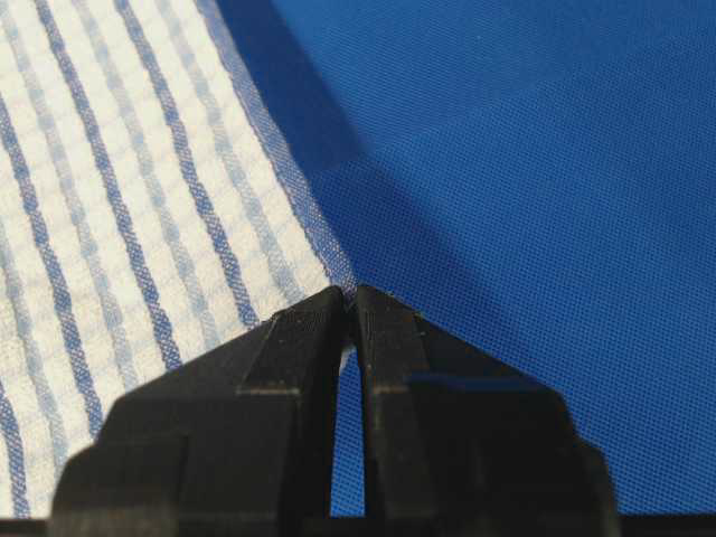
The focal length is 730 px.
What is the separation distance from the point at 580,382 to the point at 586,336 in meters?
0.01

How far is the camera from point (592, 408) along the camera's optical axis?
0.611 feet

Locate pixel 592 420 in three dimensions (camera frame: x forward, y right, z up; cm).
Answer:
(18.6, 6.1, -3.6)

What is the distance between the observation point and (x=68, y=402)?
0.18 metres

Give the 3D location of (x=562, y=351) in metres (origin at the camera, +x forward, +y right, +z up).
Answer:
(0.189, 0.054, -0.019)

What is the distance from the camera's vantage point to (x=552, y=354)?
18.9 cm

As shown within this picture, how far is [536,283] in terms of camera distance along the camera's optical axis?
19.5 centimetres

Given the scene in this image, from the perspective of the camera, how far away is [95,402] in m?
0.18

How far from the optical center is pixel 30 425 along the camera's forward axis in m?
0.18

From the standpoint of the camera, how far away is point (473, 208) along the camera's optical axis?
0.658ft

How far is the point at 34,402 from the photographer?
0.593 feet

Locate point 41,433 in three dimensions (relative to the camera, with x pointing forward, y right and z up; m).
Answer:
(0.179, -0.077, -0.038)

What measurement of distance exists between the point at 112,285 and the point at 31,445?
0.04m

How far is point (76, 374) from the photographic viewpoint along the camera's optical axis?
182 mm
